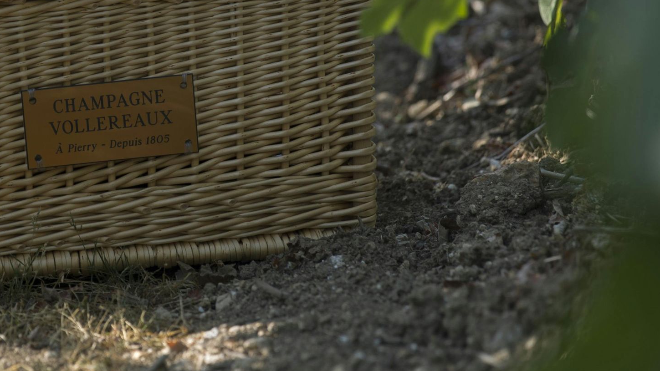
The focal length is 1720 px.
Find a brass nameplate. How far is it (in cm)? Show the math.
Pixel: (109, 121)
Edge pixels: (25, 130), (193, 111)
Size in pixels = sqrt((193 - 25)^2 + (130 - 111)^2) = 169 px
Physical size ≈ 12.2 cm
Distance from the camera = focal length * physical size / size in pixels = 1720 * 12.2 / 169 = 124.2 cm
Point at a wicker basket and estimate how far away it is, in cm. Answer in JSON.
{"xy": [86, 22], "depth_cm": 122.7}
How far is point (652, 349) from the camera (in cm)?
68.3
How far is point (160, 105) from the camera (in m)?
1.24
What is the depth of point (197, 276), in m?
1.26
